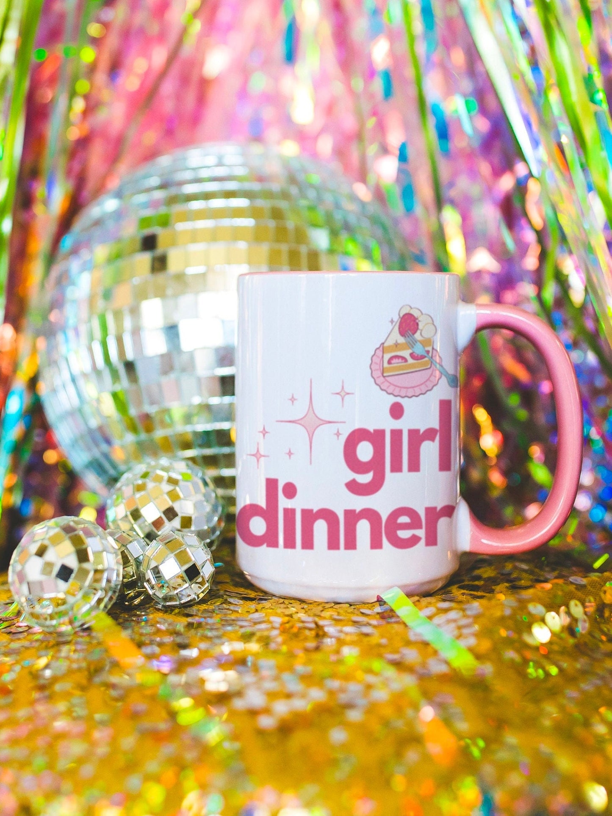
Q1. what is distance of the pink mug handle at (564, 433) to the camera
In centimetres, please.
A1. I'd estimate 42.5 cm.

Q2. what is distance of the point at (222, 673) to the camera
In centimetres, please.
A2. I'd estimate 37.0 cm.

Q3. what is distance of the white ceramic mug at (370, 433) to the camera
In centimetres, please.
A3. I'd estimate 40.9 cm.

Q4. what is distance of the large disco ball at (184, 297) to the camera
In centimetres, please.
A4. I'd estimate 47.1 cm.

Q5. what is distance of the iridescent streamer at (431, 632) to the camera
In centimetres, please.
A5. I'd estimate 39.6 cm.

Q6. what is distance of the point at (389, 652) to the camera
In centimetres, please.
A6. I'd estimate 38.4 cm.

